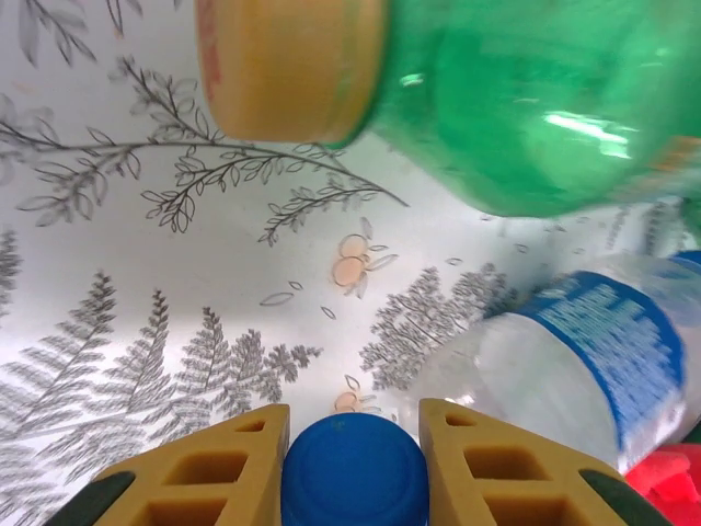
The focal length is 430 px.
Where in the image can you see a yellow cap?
(291, 68)

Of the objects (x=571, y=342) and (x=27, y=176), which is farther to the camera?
(x=571, y=342)

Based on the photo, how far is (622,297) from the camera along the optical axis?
149 millimetres

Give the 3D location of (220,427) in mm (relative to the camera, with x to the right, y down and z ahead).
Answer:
(-23, 30, 78)

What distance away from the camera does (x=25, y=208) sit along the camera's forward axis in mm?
81

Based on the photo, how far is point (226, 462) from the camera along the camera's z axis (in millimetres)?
72

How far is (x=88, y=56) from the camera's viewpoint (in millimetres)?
75

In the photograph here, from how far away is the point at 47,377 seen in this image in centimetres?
9.6

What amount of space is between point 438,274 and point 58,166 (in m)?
0.109

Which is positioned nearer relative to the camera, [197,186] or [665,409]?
[197,186]

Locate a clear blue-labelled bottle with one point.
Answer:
(579, 362)

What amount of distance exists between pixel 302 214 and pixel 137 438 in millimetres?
75

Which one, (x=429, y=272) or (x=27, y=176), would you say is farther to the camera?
(x=429, y=272)

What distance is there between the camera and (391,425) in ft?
0.272

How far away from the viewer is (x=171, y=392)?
114mm

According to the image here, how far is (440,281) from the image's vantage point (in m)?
0.146

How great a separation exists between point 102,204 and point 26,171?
1.3 centimetres

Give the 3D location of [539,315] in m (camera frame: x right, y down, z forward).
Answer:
(0.066, 0.018, 0.145)

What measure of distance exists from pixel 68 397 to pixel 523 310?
0.454 feet
